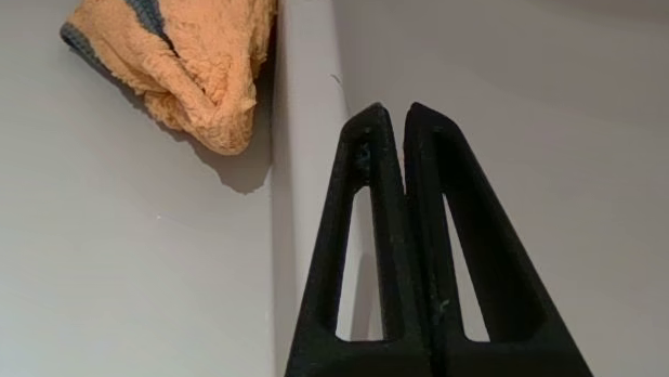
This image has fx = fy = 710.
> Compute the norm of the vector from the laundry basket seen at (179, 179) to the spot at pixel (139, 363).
Not found
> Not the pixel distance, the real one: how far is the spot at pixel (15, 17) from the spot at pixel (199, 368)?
0.192m
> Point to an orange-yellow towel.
(182, 4)
